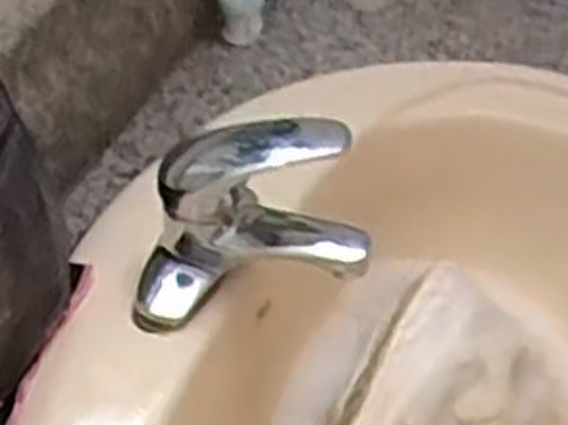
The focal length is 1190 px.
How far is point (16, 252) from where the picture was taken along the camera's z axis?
0.633 meters

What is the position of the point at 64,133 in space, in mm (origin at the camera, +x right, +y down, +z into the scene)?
(-142, -51, 768)

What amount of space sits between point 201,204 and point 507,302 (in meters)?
0.285

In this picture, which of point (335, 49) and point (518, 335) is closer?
point (518, 335)

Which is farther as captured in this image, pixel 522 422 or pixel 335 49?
pixel 335 49

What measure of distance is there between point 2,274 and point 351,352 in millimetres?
287

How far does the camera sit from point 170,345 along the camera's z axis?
68.7cm

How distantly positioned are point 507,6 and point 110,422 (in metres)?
0.523

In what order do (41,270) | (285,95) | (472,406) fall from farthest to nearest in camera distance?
1. (285,95)
2. (472,406)
3. (41,270)

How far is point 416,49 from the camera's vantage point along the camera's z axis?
92.6 cm

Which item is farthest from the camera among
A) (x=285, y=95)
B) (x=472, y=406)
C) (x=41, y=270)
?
(x=285, y=95)

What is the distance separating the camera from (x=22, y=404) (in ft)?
2.177

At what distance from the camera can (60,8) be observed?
27.98 inches

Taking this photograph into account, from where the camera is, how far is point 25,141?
644 millimetres

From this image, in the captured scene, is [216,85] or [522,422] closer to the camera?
[522,422]

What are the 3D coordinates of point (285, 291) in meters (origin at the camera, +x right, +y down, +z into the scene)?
(0.001, 0.056, 0.840)

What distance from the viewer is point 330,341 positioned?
2.696 feet

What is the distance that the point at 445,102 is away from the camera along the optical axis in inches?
33.68

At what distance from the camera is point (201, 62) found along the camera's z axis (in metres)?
0.903

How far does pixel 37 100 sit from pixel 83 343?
15.4 cm

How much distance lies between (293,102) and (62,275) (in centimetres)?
24.6

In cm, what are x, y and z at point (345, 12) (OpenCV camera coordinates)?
(4.9, -16.0, 95.2)

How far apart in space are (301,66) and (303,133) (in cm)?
21.8
